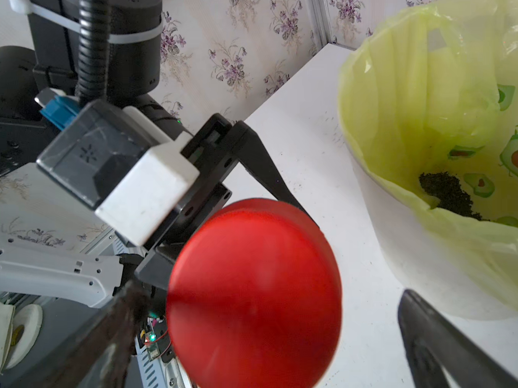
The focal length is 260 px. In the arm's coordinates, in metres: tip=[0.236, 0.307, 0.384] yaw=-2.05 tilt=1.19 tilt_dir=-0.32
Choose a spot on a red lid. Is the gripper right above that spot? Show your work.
Red lid: pixel (254, 301)
Spot straight below the gripper: (267, 304)
Offset right in the image ≈ -0.004 m
Offset up in the image ≈ 0.000 m
Image right, in the arm's axes = (cos(yaw), sin(yaw)) = (cos(-2.05), sin(-2.05)) = (-0.461, -0.887)
Image up, in the arm's axes = (-sin(yaw), cos(yaw)) = (0.887, -0.461)
Move = offset right × image right + offset up × image up = -0.004 × (-0.461, -0.887) + 0.000 × (0.887, -0.461) = (0.002, 0.004) m
Goal = tip + move = (0.236, 0.307) + (0.002, 0.004) = (0.238, 0.311) m
Length of the move = √(0.002² + 0.004²) = 0.004 m
Lined up (within 0.02 m)? 0.004 < 0.02, so yes
